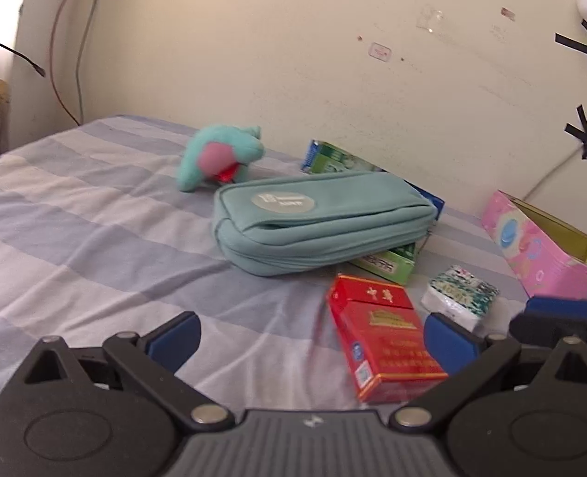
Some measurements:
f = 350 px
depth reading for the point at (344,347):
8in
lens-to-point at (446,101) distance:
20in
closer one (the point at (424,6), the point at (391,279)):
the point at (391,279)
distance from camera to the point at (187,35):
18in
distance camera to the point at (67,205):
10in
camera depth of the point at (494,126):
20in
